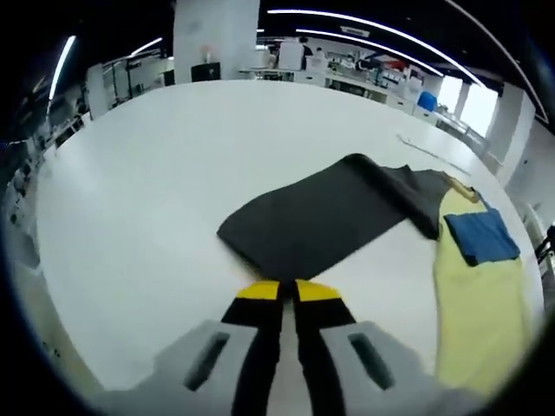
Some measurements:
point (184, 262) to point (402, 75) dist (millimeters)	7068
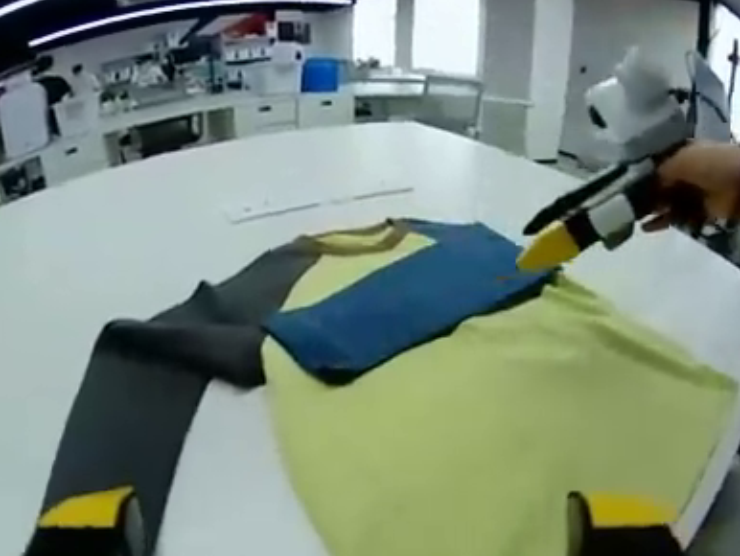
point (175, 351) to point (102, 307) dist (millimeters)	142
